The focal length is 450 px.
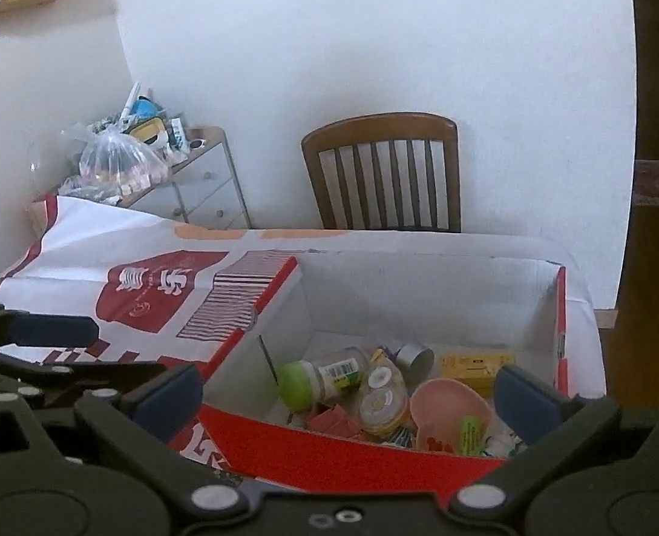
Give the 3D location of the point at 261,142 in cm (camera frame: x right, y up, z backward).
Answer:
(-22.7, 41.6, -144.5)

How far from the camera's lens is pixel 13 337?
19.5 cm

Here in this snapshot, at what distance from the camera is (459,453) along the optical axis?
332 millimetres

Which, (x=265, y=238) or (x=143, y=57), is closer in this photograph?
(x=265, y=238)

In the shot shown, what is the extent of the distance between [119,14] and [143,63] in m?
0.224

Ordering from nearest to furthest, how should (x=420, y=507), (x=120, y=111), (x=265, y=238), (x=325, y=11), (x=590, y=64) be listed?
(x=420, y=507)
(x=265, y=238)
(x=590, y=64)
(x=325, y=11)
(x=120, y=111)

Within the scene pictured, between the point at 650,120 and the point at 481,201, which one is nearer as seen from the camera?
the point at 481,201

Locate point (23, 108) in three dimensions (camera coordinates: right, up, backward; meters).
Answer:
(-0.907, 0.462, -1.043)

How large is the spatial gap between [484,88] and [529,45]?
17.9 cm

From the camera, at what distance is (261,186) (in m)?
1.539

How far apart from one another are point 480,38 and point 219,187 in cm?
93.4

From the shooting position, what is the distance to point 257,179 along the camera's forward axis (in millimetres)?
1532

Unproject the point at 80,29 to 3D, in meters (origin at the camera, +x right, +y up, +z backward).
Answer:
(-0.850, 0.795, -1.194)

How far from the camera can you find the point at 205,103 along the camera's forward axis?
1433 mm

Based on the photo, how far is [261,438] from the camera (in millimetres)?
320

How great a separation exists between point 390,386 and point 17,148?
4.067 ft

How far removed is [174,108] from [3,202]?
2.318 ft

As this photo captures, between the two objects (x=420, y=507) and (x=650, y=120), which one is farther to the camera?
(x=650, y=120)

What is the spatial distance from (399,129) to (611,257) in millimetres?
792

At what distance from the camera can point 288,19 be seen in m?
1.182

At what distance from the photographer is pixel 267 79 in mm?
1314

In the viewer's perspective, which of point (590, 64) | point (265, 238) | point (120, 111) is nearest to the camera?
point (265, 238)

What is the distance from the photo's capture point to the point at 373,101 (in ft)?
4.081
